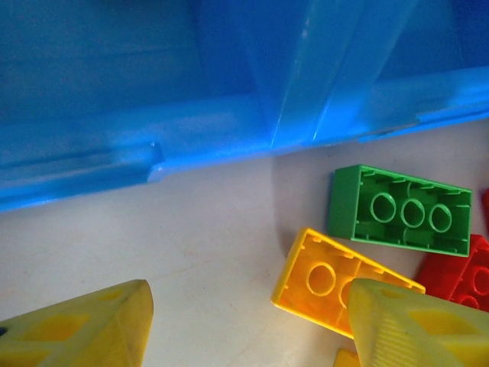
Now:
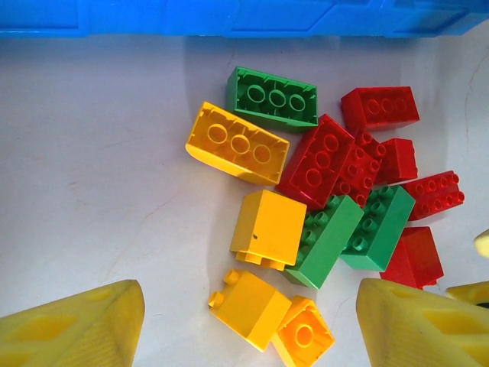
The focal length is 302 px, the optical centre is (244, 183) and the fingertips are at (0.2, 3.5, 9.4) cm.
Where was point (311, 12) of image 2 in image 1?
out of view
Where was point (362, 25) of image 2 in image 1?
out of view
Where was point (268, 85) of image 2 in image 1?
[401, 190]
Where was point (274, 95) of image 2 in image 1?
[409, 207]
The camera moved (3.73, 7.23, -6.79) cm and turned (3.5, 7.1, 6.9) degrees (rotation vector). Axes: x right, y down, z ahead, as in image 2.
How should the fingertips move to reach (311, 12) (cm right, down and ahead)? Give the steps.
Same point in image 1: out of view, so can't triangulate
Estimated depth ≈ 19.8 cm
Right of the camera = (x - centre x) · depth / focal length = (311 - 244) · 19.8 / 302 = 4.4 cm
Down from the camera = (y - centre y) · depth / focal length = (12 - 183) · 19.8 / 302 = -11.2 cm
Offset = (right, down, depth) - fingertips = (4.4, -11.2, 19.8) - (0.2, 3.5, 9.4) = (4.2, -14.7, 10.4) cm
Between the fingers? no
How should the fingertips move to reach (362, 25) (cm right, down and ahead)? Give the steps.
Same point in image 1: out of view, so can't triangulate
Estimated depth ≈ 22.6 cm
Right of the camera = (x - centre x) · depth / focal length = (362 - 244) · 22.6 / 302 = 8.8 cm
Down from the camera = (y - centre y) · depth / focal length = (25 - 183) · 22.6 / 302 = -11.8 cm
Offset = (right, down, depth) - fingertips = (8.8, -11.8, 22.6) - (0.2, 3.5, 9.4) = (8.6, -15.3, 13.2) cm
Between the fingers? no
